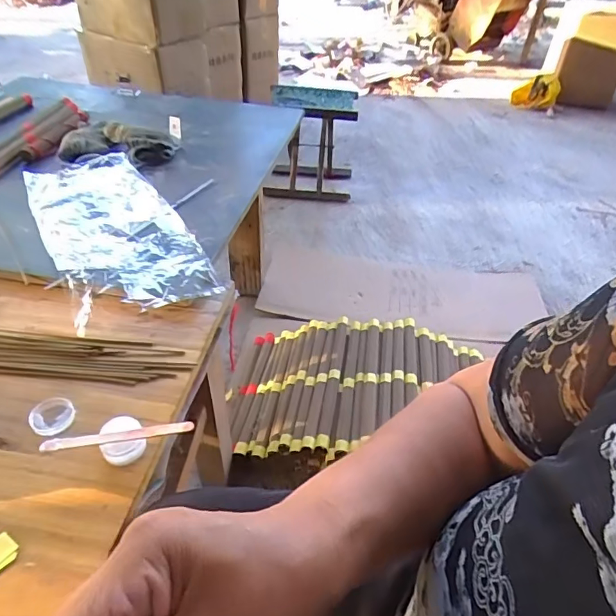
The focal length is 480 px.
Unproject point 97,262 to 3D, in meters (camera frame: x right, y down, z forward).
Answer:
(-0.252, -0.054, 0.579)

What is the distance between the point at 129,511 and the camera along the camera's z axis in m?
0.395

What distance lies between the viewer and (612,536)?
0.149 m

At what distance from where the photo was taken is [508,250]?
55.89 inches

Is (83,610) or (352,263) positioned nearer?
(83,610)

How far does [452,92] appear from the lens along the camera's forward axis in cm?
245.8

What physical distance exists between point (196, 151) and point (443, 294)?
0.713m

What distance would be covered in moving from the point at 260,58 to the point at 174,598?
2312mm

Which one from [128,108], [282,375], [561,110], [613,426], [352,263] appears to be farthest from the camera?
[561,110]

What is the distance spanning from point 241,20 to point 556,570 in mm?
2067

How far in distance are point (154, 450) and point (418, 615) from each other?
27.5 centimetres

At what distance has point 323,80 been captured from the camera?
8.162ft

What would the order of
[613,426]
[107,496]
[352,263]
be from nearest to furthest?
[613,426]
[107,496]
[352,263]

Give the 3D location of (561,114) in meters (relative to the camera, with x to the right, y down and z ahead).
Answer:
(1.216, -0.930, 2.324)

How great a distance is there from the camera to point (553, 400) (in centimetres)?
23.6

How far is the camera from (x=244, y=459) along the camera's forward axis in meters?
0.848

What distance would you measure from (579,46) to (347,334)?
2.088 meters

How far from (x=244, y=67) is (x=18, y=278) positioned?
1.833 m

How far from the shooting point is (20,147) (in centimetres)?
82.4

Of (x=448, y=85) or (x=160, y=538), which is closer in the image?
(x=160, y=538)

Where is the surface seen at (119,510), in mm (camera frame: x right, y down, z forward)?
(-153, 165, 393)

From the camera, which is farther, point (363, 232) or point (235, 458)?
point (363, 232)

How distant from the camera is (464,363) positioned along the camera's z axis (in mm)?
973
